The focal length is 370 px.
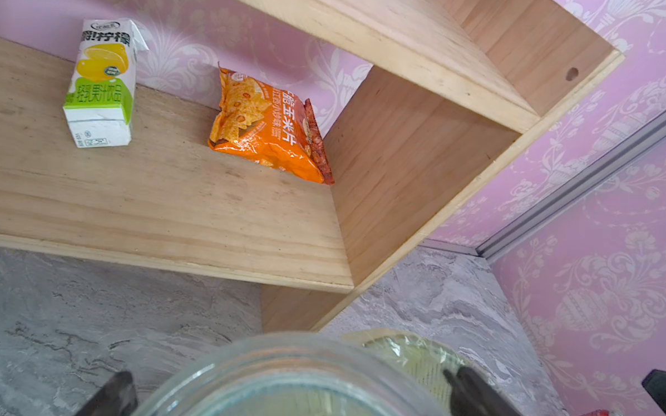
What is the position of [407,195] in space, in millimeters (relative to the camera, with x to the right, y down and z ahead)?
(65, -12, 346)

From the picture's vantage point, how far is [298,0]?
6.37 inches

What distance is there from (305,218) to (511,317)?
0.704 meters

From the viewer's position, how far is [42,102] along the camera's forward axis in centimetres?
30.0

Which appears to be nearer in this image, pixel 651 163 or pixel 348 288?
pixel 348 288

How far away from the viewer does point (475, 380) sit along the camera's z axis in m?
0.095

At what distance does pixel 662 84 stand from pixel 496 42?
628 mm

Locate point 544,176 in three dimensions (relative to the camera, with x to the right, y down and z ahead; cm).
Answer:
(45.1, -6.8, 85.6)

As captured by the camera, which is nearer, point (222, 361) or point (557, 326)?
point (222, 361)

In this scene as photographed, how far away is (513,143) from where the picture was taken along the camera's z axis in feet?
0.876

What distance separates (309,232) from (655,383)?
0.932 ft

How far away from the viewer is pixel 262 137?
374 millimetres

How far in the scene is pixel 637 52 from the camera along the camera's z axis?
25.05 inches

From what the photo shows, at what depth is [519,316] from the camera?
976 millimetres

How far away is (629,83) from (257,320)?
0.729m

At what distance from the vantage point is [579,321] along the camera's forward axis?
875mm

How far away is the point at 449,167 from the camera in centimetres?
30.9

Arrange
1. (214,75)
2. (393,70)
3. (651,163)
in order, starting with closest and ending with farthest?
(393,70)
(214,75)
(651,163)

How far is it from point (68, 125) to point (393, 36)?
28.5 cm

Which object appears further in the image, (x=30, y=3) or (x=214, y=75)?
(x=214, y=75)

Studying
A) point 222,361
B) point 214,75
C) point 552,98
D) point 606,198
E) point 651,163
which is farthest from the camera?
point 606,198

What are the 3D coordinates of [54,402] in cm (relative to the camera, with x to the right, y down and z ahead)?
(-28.2, 18.3, 36.8)

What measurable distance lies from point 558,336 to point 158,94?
0.935 meters
